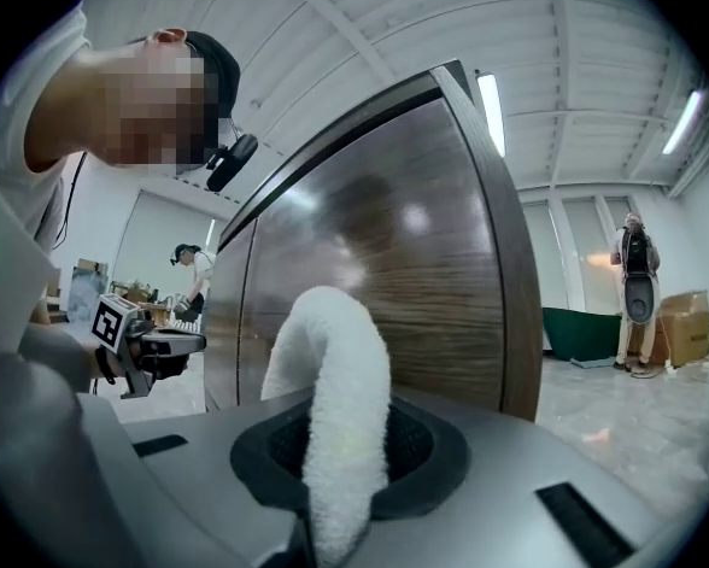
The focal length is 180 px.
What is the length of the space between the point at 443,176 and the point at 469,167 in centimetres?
2.1

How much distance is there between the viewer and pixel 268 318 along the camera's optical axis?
0.804ft

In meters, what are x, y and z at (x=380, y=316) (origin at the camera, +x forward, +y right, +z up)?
(0.136, 0.020, -0.025)

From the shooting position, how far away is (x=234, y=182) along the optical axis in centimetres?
308.0

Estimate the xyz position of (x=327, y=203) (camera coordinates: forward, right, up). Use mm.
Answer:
(205, -32, 96)

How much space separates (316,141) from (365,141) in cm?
12.3

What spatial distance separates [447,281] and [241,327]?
0.336 m

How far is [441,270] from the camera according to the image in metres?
0.113

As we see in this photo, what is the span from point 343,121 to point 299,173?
109mm

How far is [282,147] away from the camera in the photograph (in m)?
2.424

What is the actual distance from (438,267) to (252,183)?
4238 millimetres

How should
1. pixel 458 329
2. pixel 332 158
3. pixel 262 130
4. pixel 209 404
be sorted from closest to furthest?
pixel 458 329
pixel 332 158
pixel 209 404
pixel 262 130

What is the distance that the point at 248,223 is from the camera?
411 millimetres

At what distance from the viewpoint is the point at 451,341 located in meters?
0.101

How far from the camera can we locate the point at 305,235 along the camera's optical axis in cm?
22.0

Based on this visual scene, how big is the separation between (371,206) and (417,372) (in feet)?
0.464

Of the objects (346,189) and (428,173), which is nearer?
(428,173)

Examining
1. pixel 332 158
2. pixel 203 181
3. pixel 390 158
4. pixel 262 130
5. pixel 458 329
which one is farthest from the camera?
pixel 203 181

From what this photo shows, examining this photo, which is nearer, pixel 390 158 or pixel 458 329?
pixel 458 329

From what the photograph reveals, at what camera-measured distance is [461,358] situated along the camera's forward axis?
0.095m

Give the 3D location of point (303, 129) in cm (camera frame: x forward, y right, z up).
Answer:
(213.6, -72.6, 221.9)

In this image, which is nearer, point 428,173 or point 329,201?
point 428,173

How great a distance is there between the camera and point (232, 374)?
0.988 ft
